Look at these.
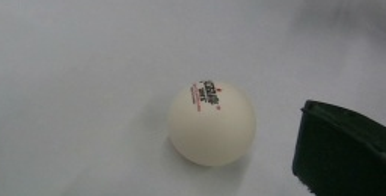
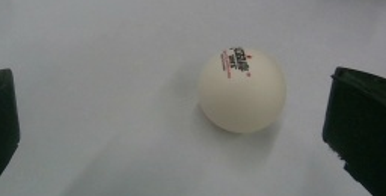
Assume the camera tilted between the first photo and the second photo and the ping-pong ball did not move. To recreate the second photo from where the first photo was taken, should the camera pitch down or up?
down
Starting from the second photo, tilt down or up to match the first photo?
up
